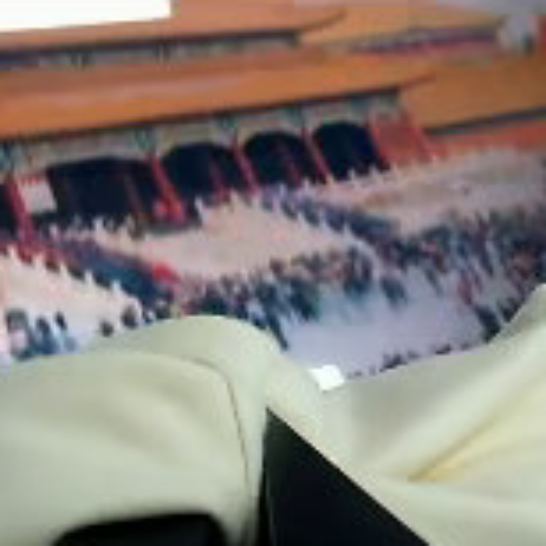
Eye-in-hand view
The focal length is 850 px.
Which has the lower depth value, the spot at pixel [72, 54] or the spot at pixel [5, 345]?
the spot at pixel [5, 345]

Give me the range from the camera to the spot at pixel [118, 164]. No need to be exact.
64 centimetres

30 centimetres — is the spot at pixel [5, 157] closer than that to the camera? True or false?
false

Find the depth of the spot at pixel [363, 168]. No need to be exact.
72 centimetres

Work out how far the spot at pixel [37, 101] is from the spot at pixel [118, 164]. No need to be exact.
8 centimetres

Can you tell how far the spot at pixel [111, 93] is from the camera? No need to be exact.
66 centimetres

